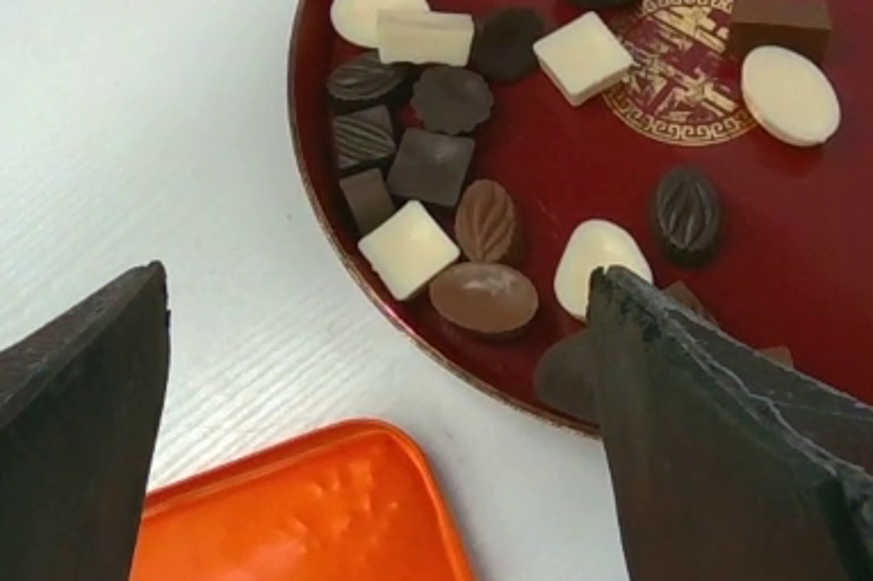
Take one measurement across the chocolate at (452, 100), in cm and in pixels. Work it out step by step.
Real size ≈ 2.9 cm
Opposite edges: (413, 100), (493, 100)
Size in pixels = 493 - 413 = 80 px
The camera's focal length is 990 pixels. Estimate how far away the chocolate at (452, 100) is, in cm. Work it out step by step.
Depth = focal length · real size / size in pixels = 990 · 2.9 / 80 = 35.9 cm
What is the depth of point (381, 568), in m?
0.315
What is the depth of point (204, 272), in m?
0.377
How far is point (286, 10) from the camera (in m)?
0.424
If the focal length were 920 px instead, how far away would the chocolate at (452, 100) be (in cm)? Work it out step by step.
Depth = focal length · real size / size in pixels = 920 · 2.9 / 80 = 33.4 cm
